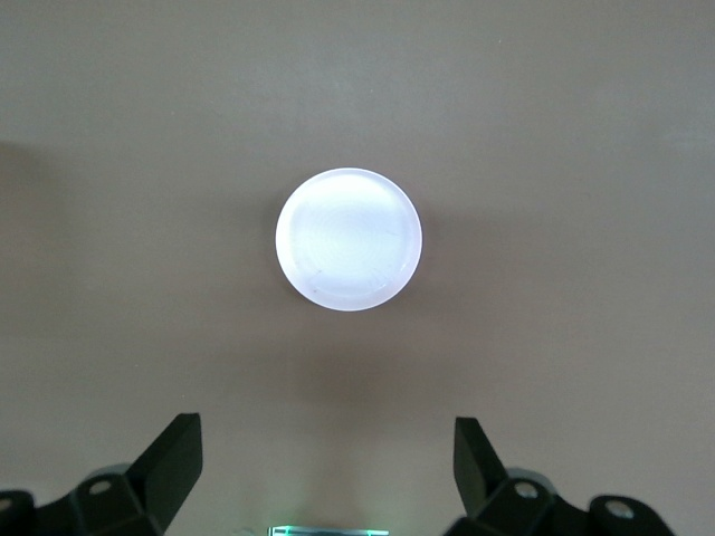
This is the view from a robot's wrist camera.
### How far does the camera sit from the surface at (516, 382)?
About 62.5 cm

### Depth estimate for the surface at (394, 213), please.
About 54.8 cm

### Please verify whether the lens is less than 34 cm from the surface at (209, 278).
No

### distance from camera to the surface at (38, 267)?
About 56.6 cm

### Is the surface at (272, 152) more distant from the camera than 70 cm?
No

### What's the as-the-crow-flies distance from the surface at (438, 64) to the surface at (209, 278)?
About 39.4 cm

